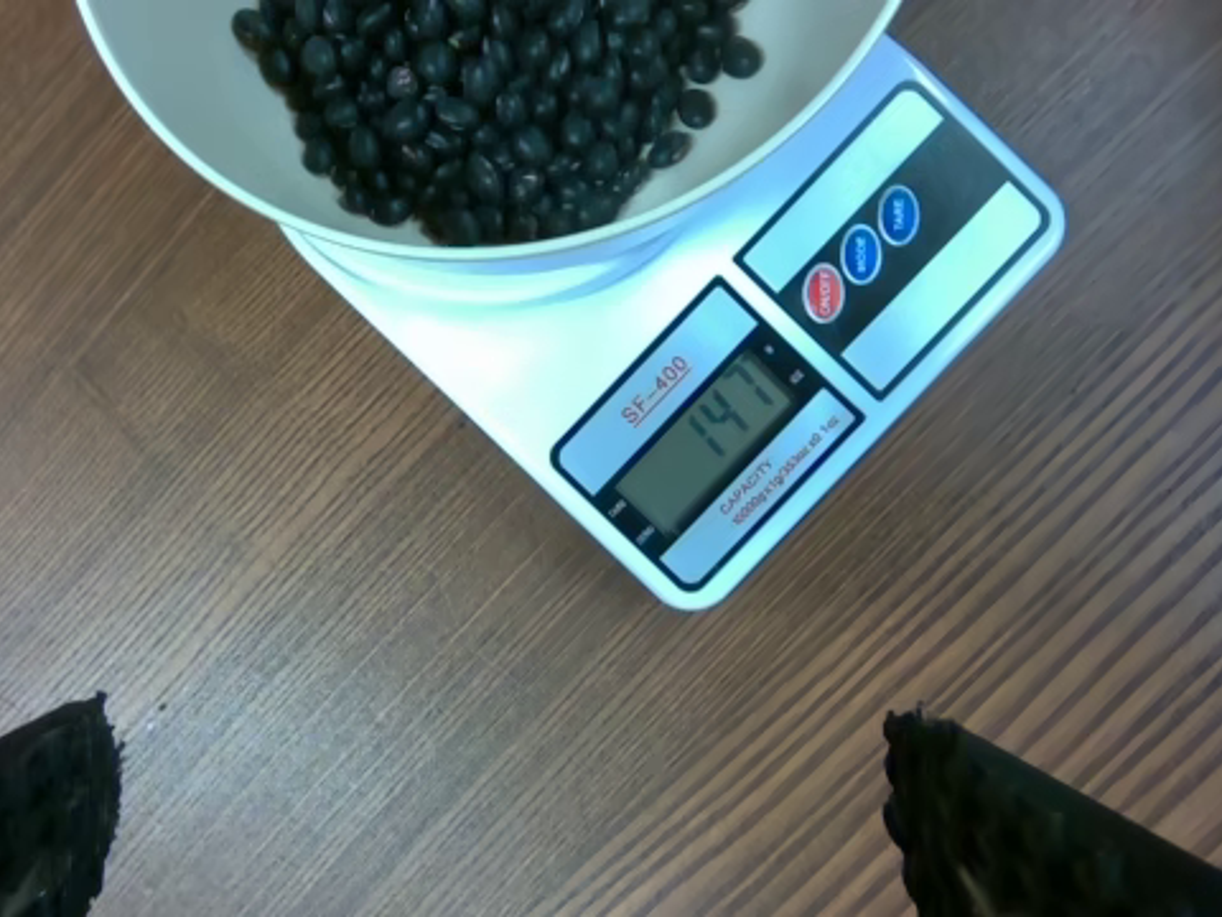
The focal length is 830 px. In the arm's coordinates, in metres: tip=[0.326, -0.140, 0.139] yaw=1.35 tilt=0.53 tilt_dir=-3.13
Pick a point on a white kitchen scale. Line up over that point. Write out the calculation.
White kitchen scale: at (686, 390)
Spot straight below the gripper: (587, 606)
Offset right in the picture ≈ 0.027 m
Offset up in the picture ≈ 0.060 m
Picture right, in the arm's axes = (cos(yaw), sin(yaw)) = (cos(1.35), sin(1.35)) = (0.219, 0.976)
Picture up, in the arm's axes = (-sin(yaw), cos(yaw)) = (-0.976, 0.219)
Move = offset right × picture right + offset up × picture up = 0.027 × (0.219, 0.976) + 0.060 × (-0.976, 0.219) = (-0.053, 0.039) m
Goal = tip + move = (0.326, -0.140) + (-0.053, 0.039) = (0.273, -0.101) m
Distance to move = √((-0.053)² + 0.039²) = 0.066 m
Already lined up (within 0.02 m)? 0.066 ≥ 0.02, so no
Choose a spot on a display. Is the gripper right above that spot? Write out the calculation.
Display: at (737, 411)
Spot straight below the gripper: (587, 606)
Offset right in the picture ≈ 0.041 m
Offset up in the picture ≈ 0.055 m
Picture right, in the arm's axes = (cos(yaw), sin(yaw)) = (cos(1.35), sin(1.35)) = (0.219, 0.976)
Picture up, in the arm's axes = (-sin(yaw), cos(yaw)) = (-0.976, 0.219)
Move = offset right × picture right + offset up × picture up = 0.041 × (0.219, 0.976) + 0.055 × (-0.976, 0.219) = (-0.045, 0.052) m
Goal = tip + move = (0.326, -0.140) + (-0.045, 0.052) = (0.281, -0.088) m
Distance to move = √((-0.045)² + 0.052²) = 0.069 m
Lined up (within 0.02 m)? 0.069 ≥ 0.02, so no
